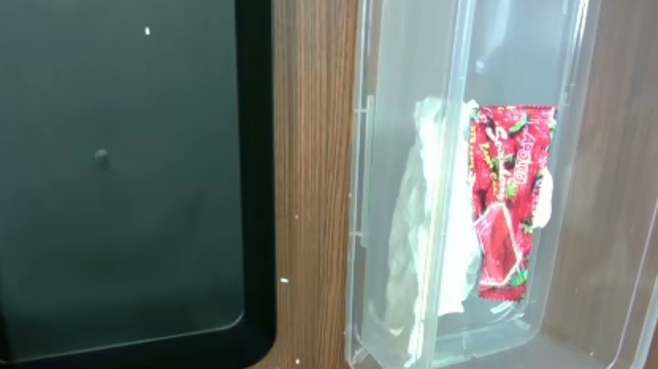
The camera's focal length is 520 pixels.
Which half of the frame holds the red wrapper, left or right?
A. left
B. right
B
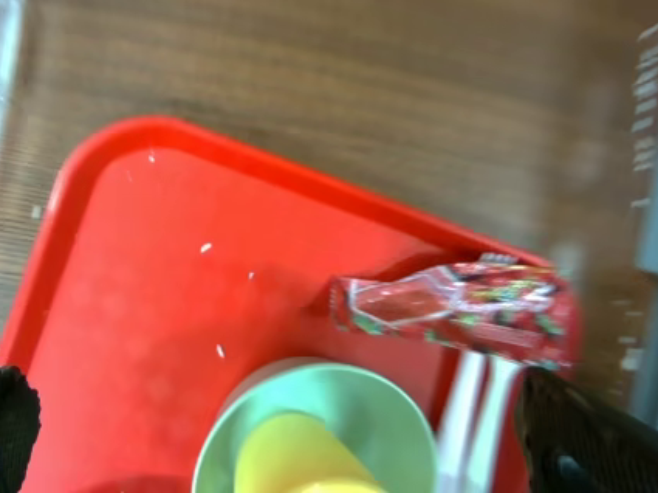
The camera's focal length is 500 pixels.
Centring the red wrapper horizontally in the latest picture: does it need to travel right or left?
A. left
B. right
A
